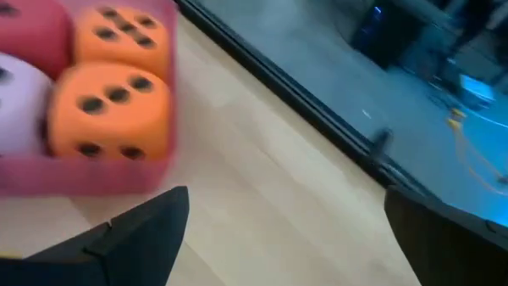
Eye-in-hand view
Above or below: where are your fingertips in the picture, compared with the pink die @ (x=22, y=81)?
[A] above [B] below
B
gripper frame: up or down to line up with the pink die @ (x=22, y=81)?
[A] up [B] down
A
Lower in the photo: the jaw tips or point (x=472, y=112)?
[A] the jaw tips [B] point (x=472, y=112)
A
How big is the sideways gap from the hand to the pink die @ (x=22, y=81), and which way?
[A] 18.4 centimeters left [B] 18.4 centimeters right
A
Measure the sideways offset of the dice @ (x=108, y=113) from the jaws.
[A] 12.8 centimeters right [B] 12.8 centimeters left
B
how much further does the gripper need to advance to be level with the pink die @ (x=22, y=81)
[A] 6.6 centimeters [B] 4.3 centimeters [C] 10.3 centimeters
C
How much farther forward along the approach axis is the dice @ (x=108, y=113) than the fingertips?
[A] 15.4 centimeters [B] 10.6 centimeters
B
